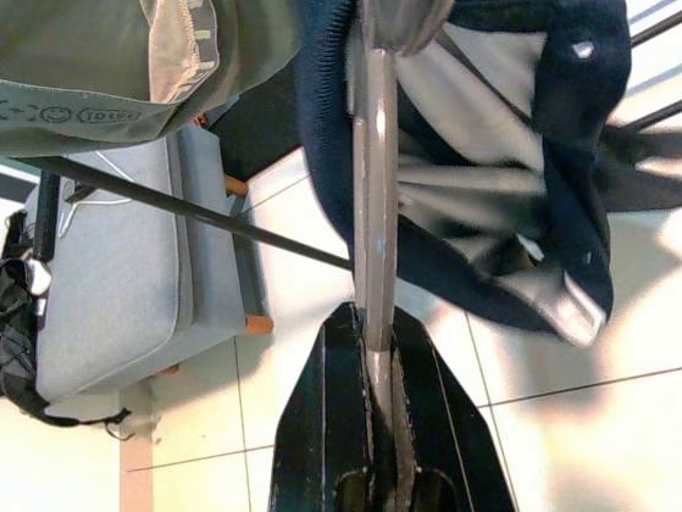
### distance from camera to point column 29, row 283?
About 40.5 inches.

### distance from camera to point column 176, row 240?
About 32.6 inches.

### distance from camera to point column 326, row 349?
About 3.2 inches.

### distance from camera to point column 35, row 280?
About 40.4 inches.

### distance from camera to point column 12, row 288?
About 39.6 inches.

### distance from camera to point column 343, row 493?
About 2.5 inches.

